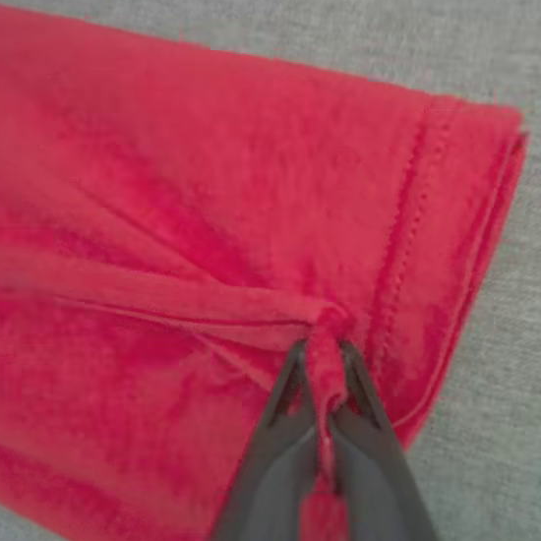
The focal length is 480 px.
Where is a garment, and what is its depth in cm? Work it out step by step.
Position in the image: (31, 214)
Edges: (10, 507), (105, 28)
Size in the image = √((105 - 10)² + (507 - 28)²) = 488 px
Actual size ≈ 14.0 cm
Distance from the camera = focal length · actual size / size in the image = 480 · 14.0 / 488 = 13.8 cm
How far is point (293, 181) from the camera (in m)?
0.12
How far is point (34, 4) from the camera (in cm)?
14.8
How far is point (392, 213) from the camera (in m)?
0.11
